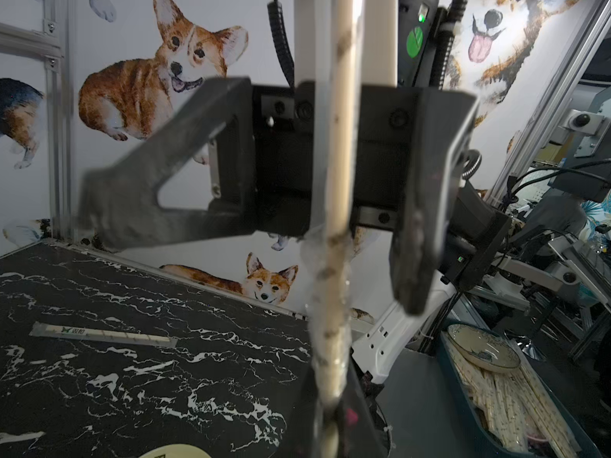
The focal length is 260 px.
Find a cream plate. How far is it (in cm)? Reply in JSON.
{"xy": [486, 350], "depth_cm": 68.4}
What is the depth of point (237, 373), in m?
0.505
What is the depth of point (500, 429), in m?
0.503
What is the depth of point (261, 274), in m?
0.734
